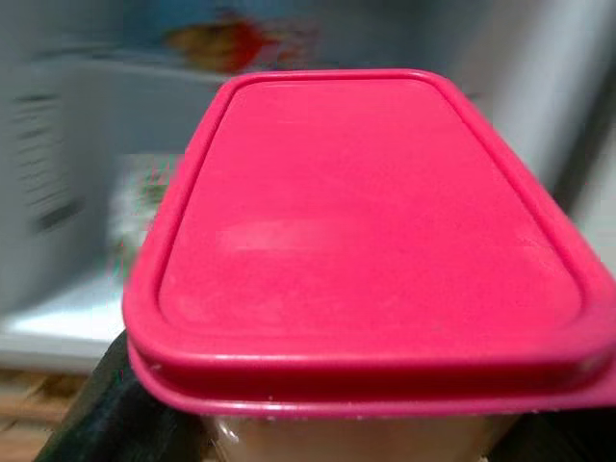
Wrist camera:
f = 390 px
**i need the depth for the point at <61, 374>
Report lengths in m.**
~0.316 m

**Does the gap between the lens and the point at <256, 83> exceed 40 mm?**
Yes

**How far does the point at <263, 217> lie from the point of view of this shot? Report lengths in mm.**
~62 mm

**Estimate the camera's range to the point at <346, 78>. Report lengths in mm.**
~92 mm

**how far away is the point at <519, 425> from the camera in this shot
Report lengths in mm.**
~62 mm

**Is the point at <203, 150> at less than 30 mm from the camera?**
No

